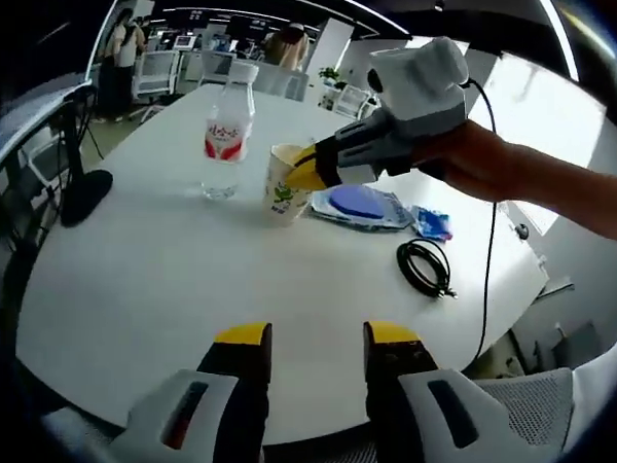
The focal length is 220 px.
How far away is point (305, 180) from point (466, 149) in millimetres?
147

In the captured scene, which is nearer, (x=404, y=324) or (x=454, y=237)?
(x=404, y=324)

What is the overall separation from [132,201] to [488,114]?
3228 millimetres

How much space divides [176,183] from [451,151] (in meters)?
0.329

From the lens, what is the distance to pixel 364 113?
3.004m

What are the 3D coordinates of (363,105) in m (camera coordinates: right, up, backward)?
(0.838, 1.963, -2.904)

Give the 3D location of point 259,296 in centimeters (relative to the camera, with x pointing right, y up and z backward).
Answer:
(-4.7, -6.2, -19.8)

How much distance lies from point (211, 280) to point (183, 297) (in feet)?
0.110

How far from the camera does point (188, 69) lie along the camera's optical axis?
9.843 ft

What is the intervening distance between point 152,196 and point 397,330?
0.987ft

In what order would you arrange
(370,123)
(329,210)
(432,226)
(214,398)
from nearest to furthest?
(214,398), (370,123), (329,210), (432,226)

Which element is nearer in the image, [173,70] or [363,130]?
[363,130]

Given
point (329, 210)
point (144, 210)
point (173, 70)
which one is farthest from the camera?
point (173, 70)

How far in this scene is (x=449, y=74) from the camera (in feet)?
0.314

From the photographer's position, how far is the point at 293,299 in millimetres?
209

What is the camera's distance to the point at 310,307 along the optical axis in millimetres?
209

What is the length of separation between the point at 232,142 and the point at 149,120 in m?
0.384

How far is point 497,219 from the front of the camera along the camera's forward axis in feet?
2.988

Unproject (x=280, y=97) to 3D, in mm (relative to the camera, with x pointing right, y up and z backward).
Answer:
(-145, 655, -915)

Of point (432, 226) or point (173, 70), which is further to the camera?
point (173, 70)

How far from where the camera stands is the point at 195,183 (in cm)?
27.8

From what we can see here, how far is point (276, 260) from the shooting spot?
0.776 ft

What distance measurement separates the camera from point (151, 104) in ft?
6.233
